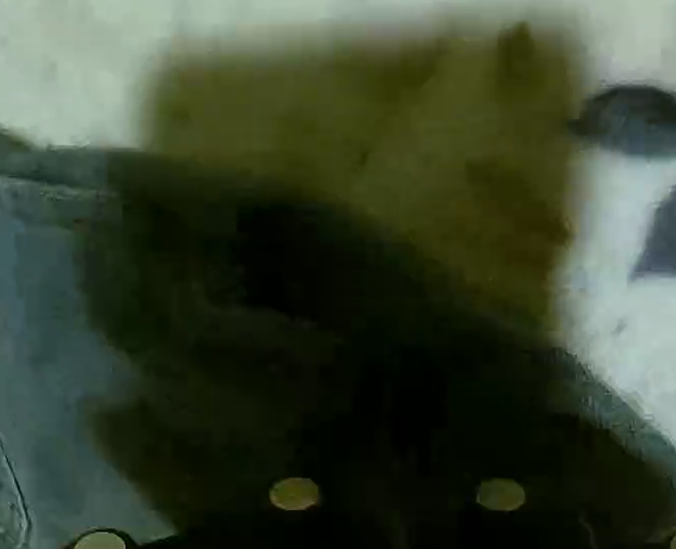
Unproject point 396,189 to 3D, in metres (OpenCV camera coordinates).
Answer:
(0.008, -0.012, 0.089)

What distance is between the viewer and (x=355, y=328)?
0.326 ft

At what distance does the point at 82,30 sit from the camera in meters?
0.109

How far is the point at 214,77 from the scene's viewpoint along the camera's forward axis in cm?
9.9

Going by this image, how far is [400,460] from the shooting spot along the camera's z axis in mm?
99

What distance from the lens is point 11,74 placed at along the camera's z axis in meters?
0.121

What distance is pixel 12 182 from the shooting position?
4.93 inches

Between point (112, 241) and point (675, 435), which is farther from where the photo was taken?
point (112, 241)

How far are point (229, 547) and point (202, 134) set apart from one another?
2.59 inches

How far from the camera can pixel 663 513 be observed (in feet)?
0.278

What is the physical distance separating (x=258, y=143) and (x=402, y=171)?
0.025 meters

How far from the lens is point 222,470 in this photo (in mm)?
113

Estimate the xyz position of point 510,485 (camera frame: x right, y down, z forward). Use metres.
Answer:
(0.026, 0.033, 0.092)

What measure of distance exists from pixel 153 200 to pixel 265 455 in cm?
5.0

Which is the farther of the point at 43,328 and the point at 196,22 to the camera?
the point at 43,328

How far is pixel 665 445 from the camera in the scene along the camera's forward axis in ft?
0.271

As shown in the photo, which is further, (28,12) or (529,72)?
(28,12)

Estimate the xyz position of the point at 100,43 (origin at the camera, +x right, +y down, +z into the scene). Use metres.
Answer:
(-0.046, -0.042, 0.108)

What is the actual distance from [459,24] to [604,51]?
0.065ft

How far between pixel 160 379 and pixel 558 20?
0.093 metres

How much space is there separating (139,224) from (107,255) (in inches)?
0.42
